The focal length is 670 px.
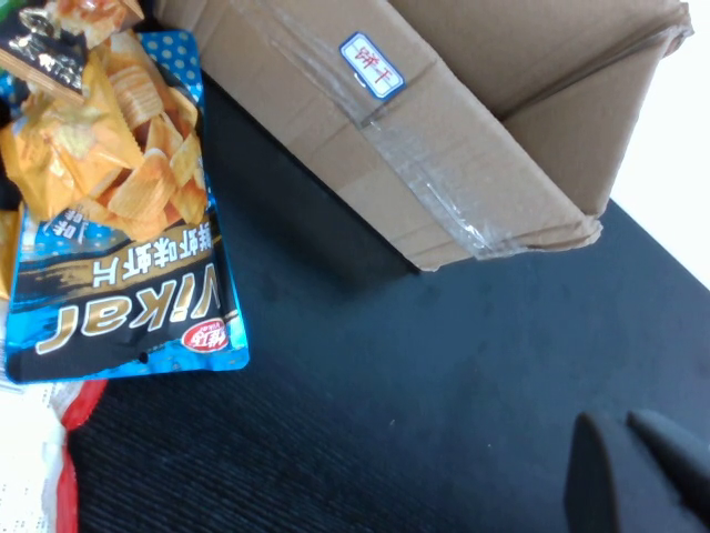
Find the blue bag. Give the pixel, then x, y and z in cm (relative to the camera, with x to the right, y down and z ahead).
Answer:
(112,255), at (-14.0, -1.5, 39.4)

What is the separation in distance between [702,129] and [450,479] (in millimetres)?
367

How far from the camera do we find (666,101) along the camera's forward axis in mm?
577

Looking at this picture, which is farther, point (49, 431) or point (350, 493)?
point (350, 493)

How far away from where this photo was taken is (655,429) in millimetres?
107

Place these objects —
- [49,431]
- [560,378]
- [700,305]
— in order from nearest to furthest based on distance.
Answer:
[49,431] → [560,378] → [700,305]

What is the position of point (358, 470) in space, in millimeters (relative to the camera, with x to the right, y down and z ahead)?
(4, 140, 503)

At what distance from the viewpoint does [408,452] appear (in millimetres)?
525

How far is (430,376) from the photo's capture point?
54.8 cm

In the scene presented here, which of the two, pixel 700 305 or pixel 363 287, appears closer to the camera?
pixel 363 287

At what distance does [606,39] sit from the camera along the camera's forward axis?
0.497m

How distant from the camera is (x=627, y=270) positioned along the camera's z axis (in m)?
0.682

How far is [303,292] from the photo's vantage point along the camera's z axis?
0.507m

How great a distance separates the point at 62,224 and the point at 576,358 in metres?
0.454

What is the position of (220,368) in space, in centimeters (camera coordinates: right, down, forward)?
(-8.8, 5.7, 44.8)

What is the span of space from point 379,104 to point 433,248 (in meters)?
0.149

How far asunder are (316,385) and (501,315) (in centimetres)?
19.1

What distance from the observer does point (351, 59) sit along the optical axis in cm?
38.0
